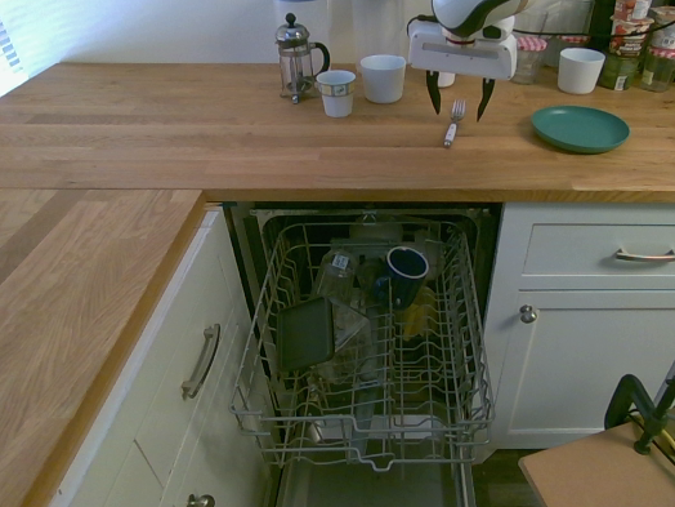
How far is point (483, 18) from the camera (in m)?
0.738
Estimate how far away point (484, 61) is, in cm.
92.4
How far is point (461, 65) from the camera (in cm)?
94.7
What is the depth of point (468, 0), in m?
0.717
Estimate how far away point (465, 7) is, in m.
0.725
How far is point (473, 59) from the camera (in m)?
0.931
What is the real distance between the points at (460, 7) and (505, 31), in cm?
16.6
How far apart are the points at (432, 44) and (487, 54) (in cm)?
10.5
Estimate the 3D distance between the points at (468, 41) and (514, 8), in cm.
13.7
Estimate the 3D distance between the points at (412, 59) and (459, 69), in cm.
9.2
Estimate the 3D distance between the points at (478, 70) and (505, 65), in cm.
5.2
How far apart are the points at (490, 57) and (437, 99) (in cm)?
14.6
